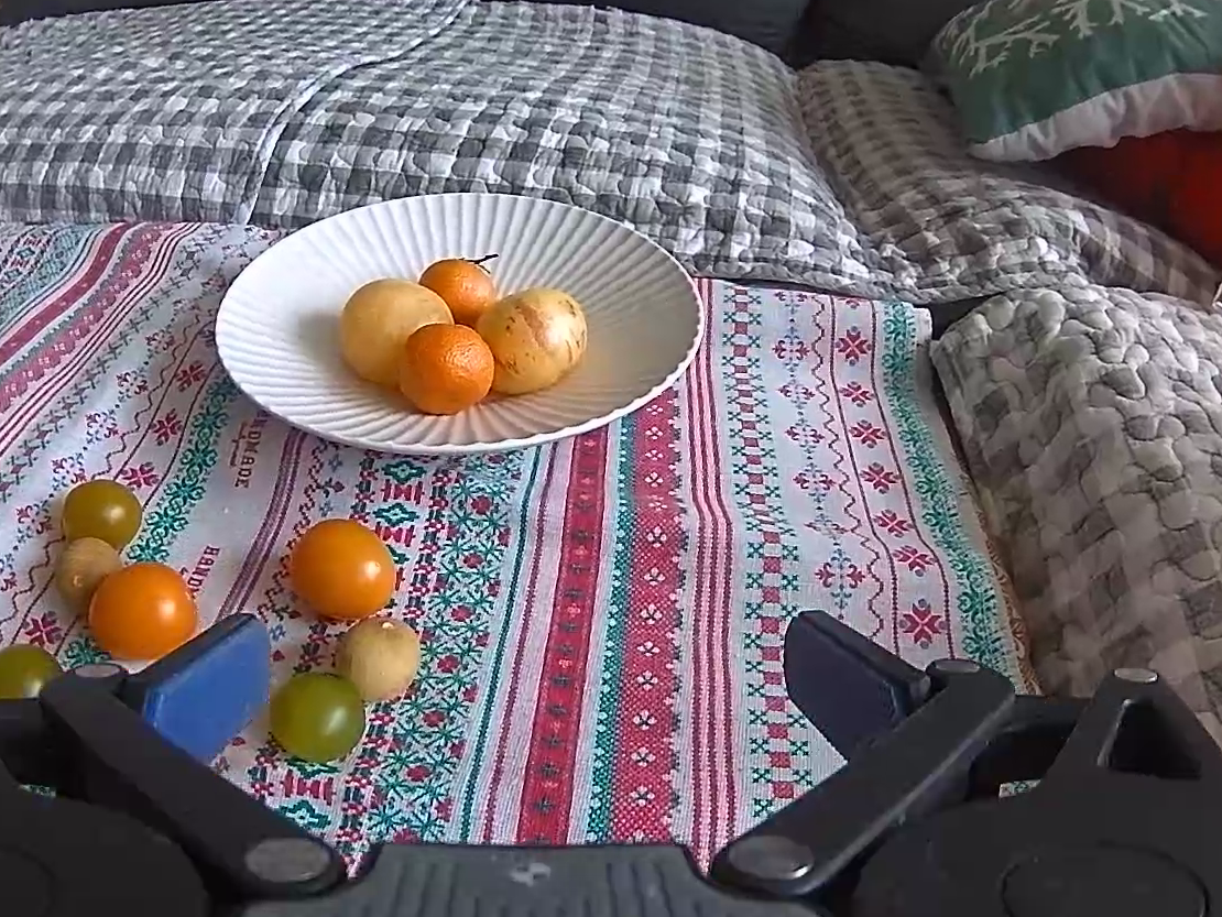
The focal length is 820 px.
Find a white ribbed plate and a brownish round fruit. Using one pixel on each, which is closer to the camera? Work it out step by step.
White ribbed plate: pixel (286, 299), depth ~ 37.5 cm
Brownish round fruit: pixel (445, 364), depth ~ 31.3 cm
Comparison: 31.3 < 37.5
Closer: brownish round fruit
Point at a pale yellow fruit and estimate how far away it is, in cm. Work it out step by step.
Position in the image: (383, 310)
Opposite edges: (350, 366), (421, 286)
Size in pixels = sqrt((421 - 350)**2 + (366 - 286)**2) = 107 px
Actual size ~ 4.6 cm
Distance = focal length * actual size / size in pixels = 820 * 4.6 / 107 = 35.3 cm
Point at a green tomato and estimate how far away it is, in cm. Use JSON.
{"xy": [316, 712], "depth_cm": 21.9}
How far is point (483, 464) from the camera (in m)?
0.323
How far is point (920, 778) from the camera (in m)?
0.064
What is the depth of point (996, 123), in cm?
43.8
